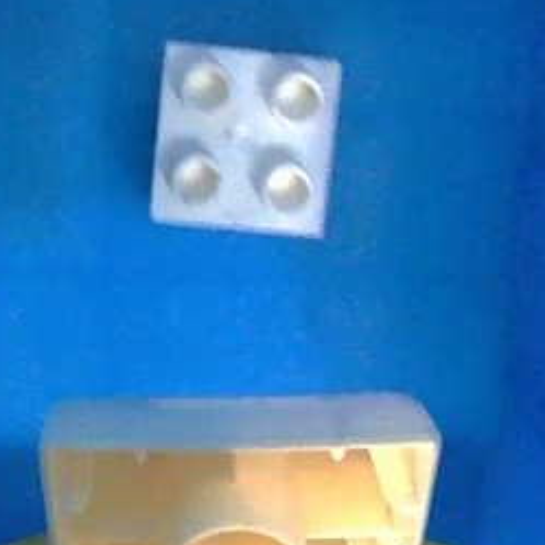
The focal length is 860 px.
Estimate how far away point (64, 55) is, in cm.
16.6
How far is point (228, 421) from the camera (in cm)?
8.2
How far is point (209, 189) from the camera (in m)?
0.15
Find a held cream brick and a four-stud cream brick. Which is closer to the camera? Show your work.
Held cream brick: pixel (237, 537), depth ≈ 7.9 cm
Four-stud cream brick: pixel (246, 138), depth ≈ 15.4 cm
Depths: 7.9 < 15.4
Closer: held cream brick
